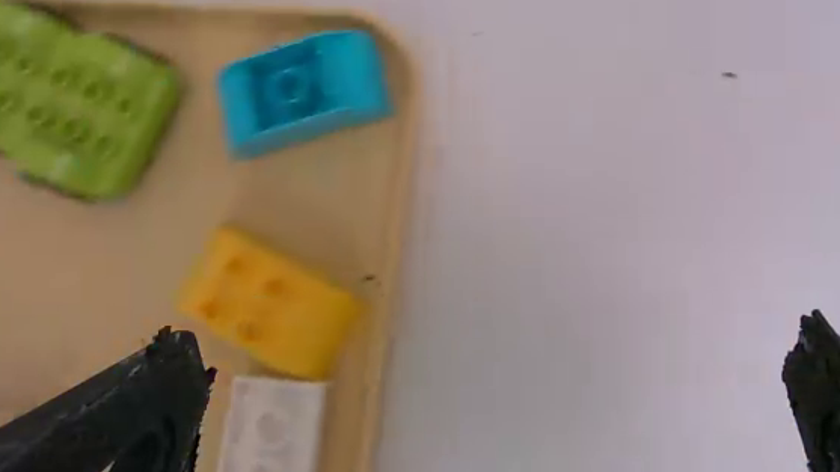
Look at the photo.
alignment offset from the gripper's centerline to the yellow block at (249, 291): Left: 83 millimetres; down: 62 millimetres
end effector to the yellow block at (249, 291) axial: 93 millimetres
